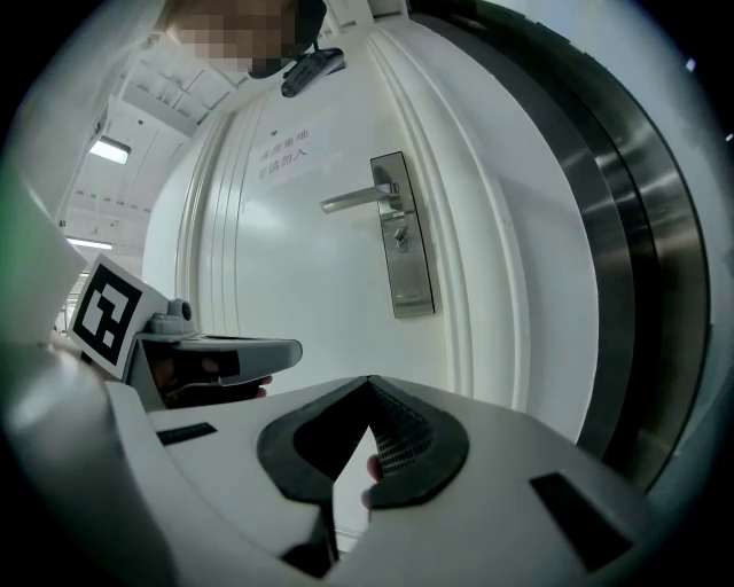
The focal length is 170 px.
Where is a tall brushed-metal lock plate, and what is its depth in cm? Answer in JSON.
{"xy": [407, 253], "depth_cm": 29.4}
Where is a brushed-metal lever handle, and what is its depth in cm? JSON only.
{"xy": [360, 197], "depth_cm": 25.8}
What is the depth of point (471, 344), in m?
0.235
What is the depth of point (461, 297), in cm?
24.3
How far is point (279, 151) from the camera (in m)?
0.439
